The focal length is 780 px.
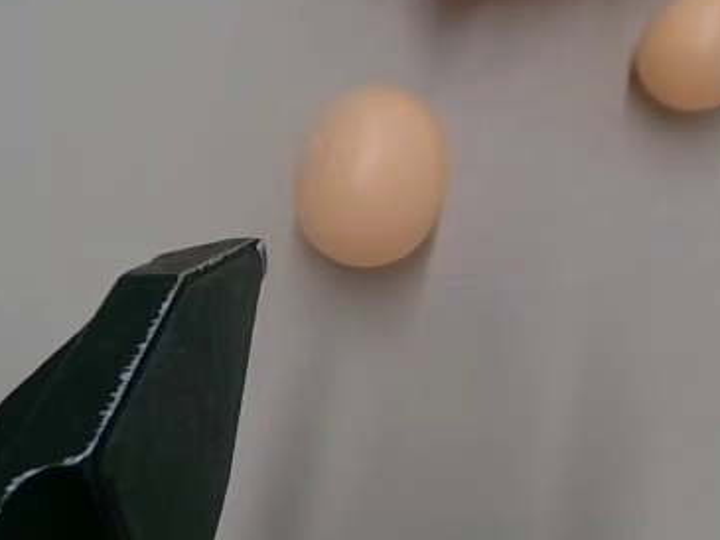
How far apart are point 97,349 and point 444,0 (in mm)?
198

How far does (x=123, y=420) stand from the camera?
0.064m

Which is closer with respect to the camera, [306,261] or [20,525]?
[20,525]

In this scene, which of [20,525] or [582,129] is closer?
[20,525]

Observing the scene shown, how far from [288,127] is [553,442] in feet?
0.365

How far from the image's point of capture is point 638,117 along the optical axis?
23.6cm

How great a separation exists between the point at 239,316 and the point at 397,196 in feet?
0.326

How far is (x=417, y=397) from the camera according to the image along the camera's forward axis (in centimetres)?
20.3

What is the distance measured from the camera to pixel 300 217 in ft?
0.671

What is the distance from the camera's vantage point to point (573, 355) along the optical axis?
0.211 meters

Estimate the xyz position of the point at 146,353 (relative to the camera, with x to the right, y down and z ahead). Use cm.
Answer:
(-1.8, 0.7, 6.8)

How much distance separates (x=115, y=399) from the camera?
2.53 inches

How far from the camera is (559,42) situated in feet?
0.786

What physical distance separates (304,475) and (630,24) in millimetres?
174

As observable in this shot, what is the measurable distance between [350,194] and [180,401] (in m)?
0.120

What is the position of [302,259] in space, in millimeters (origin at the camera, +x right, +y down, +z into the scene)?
(-14, -3, 208)

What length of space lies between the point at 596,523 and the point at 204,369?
0.152m

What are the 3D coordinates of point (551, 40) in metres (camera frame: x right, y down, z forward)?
(0.061, -0.073, 0.239)

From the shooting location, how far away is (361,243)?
19.4 cm

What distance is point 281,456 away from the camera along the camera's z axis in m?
0.195

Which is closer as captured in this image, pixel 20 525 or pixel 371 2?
pixel 20 525
